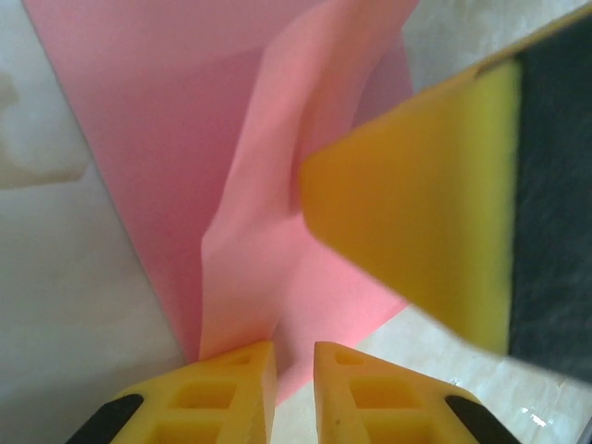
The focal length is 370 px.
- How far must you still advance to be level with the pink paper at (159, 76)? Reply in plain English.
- The approach depth from the fingertips to the pink paper is about 0.3 inches.
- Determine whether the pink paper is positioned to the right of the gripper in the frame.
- Nope.
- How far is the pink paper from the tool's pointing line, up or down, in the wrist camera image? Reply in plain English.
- In the tool frame, the up-or-down offset from the tool line to the pink paper is 2.6 inches up.
